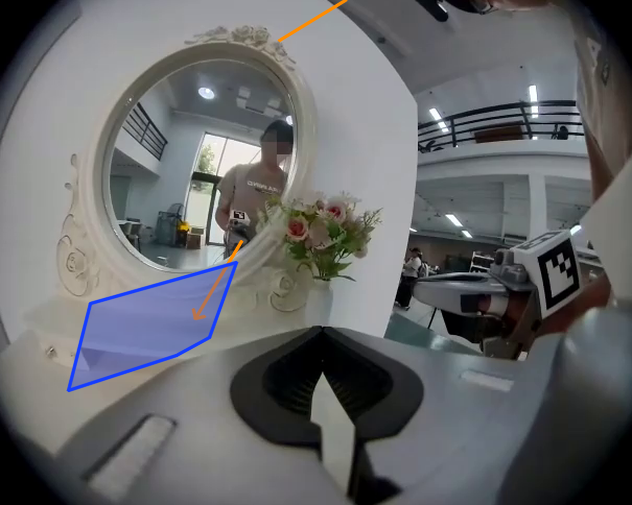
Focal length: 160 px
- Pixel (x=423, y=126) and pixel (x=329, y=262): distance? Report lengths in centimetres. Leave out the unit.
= 362.0
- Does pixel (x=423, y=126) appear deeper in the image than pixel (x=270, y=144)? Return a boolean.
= true
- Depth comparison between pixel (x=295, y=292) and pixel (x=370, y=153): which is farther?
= pixel (x=370, y=153)
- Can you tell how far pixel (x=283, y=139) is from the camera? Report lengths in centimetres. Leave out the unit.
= 33.6
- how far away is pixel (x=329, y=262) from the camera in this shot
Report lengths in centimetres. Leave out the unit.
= 31.9
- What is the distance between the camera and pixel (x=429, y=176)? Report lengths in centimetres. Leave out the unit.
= 215.5
